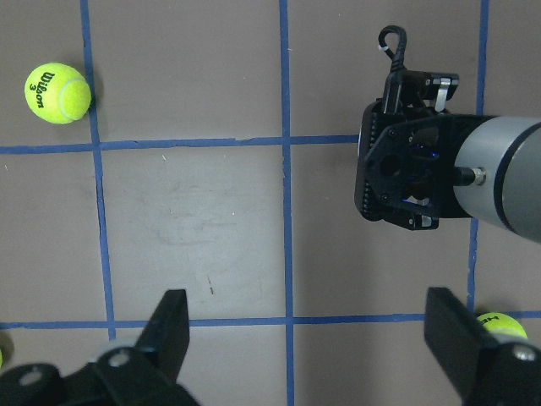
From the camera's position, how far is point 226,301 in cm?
51.6

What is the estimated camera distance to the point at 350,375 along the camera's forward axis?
529 millimetres

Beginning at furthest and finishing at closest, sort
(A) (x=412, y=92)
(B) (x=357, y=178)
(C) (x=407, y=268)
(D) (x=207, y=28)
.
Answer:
(C) (x=407, y=268) > (D) (x=207, y=28) > (A) (x=412, y=92) > (B) (x=357, y=178)

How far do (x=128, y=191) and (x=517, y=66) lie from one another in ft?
1.638

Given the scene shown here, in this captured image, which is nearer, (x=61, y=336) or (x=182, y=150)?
(x=182, y=150)

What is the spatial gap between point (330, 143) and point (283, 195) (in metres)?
0.087

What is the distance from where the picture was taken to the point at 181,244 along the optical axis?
0.506m

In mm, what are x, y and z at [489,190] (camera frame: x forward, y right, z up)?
(229, 123, 6)

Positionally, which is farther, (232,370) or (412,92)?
(232,370)

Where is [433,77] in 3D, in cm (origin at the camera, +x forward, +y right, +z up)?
(31.9, 12.6, 10.0)

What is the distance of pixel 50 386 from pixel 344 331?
470mm

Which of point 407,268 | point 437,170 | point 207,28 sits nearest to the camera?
point 437,170

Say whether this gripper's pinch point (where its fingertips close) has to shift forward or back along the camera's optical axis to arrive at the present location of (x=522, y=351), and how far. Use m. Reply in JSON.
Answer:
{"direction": "back", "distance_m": 0.062}

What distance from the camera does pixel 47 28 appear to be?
0.470 metres

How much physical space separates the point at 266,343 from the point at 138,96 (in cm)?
35.4

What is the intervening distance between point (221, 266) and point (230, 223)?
5.7 cm

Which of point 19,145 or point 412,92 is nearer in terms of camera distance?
point 412,92

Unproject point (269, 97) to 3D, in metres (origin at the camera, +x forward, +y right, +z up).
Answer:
(0.480, -0.010, 0.126)

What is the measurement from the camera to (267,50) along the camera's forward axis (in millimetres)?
472

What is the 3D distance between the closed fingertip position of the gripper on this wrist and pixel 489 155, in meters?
0.152

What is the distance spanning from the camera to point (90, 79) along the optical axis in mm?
478

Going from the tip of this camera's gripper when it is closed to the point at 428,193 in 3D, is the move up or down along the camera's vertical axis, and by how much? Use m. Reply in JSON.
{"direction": "up", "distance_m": 0.044}

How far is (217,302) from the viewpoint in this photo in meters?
0.516

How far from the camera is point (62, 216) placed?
0.501m

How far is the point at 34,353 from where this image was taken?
1.732ft

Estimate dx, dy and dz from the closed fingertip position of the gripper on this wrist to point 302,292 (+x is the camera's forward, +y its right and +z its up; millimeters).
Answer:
(354, 21, -79)

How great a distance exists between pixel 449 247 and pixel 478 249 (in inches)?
1.46
